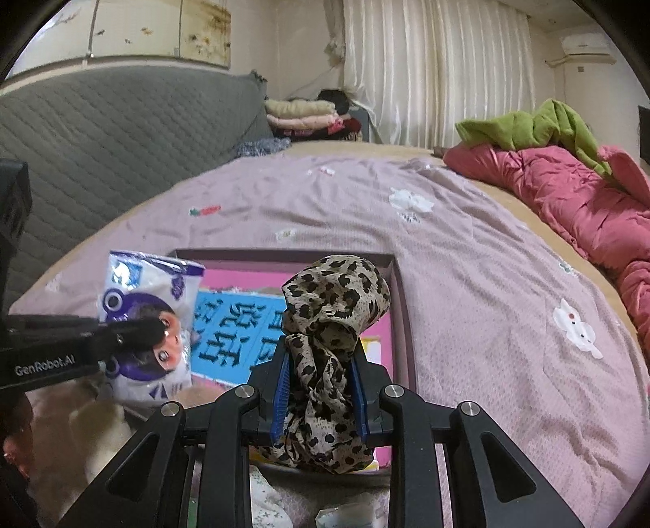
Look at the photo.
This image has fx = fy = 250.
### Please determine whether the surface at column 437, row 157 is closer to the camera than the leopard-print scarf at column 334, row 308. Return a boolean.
False

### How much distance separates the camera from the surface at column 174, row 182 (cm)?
About 79.6 cm.

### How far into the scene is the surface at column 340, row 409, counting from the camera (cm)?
About 8.6 cm.

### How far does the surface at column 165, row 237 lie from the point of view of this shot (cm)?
About 39.7 cm.

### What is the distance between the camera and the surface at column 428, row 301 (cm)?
About 24.0 cm.

